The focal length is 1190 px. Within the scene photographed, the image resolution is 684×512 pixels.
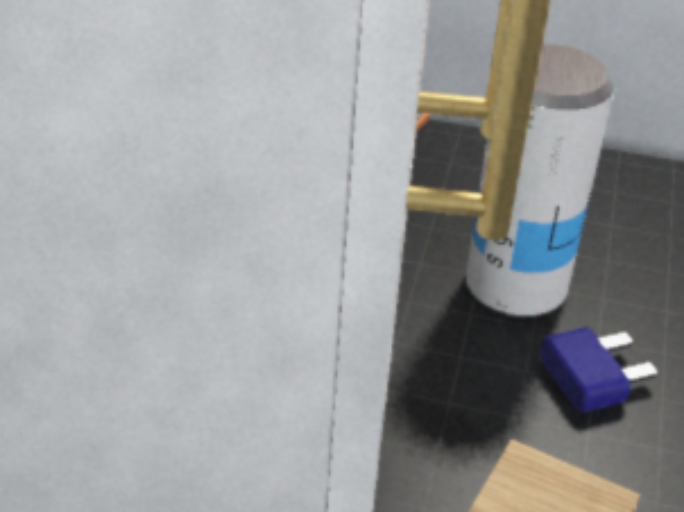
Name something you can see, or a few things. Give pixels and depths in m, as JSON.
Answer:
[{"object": "can", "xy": [546, 189], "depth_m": 0.563}, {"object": "charger", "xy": [592, 368], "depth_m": 0.571}]

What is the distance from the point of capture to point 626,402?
57.9 cm

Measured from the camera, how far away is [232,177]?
296 mm

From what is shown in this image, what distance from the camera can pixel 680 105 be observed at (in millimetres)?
1085

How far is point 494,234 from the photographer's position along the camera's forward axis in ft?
1.318

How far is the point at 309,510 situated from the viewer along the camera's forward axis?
0.376 m
